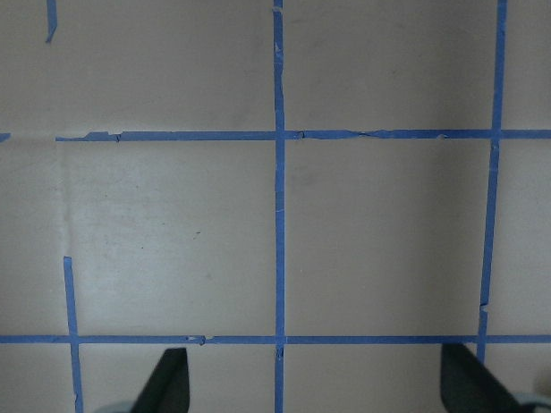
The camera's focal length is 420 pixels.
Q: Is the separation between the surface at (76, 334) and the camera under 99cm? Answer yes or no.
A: Yes.
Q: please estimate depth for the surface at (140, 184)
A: 47cm.
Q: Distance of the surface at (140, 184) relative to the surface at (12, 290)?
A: 20cm.
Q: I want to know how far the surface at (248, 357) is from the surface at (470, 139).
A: 36cm.
